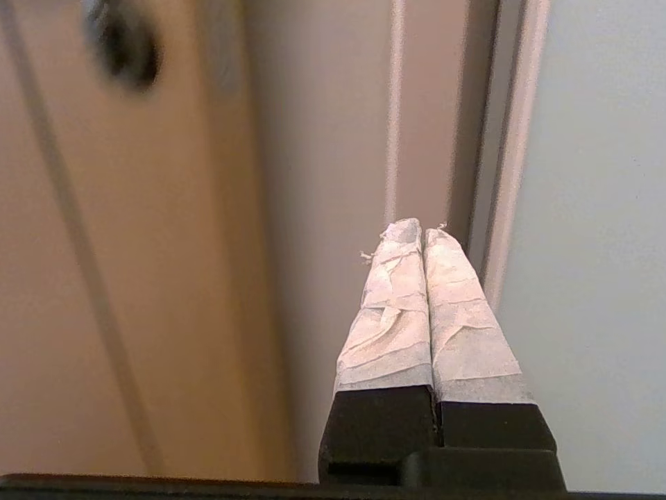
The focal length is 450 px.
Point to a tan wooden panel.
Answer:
(69, 278)

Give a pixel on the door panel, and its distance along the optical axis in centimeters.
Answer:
[658, 244], 30.4 centimeters

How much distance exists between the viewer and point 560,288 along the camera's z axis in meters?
0.36

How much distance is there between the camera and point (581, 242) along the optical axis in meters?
0.34

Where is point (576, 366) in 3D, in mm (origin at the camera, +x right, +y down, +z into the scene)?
(214, 102, 374)

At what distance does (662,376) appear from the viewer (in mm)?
338

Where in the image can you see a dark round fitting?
[127,42]

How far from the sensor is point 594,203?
31.9cm

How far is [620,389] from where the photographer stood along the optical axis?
36.1cm

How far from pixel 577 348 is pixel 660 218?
0.13 m

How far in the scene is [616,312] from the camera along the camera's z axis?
339mm

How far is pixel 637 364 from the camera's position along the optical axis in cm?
34.5

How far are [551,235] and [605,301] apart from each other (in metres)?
0.07

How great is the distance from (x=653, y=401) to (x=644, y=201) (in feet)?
0.57

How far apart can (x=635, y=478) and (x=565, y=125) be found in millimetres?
329

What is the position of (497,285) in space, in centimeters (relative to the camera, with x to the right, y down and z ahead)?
(14.7, 3.2, 39.1)

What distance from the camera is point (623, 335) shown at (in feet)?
1.12
